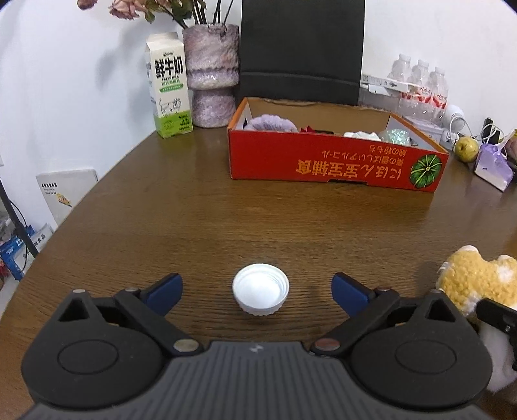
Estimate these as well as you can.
With the photo rotated by two full turns, is the white ribbed plastic bottle cap at 261,286 to the right or left of the green pumpkin?
left
Knock the green pumpkin into the white ribbed plastic bottle cap at 261,286: which way does the white ribbed plastic bottle cap at 261,286 go on camera, right or left?
left
Is the white-and-green milk carton at 164,50 closer to the image's left edge than to its right edge?
yes
To spot the plush toy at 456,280 near the end of an edge-to-edge sweep of the photo, should the sweep begin at the right or left edge?
left
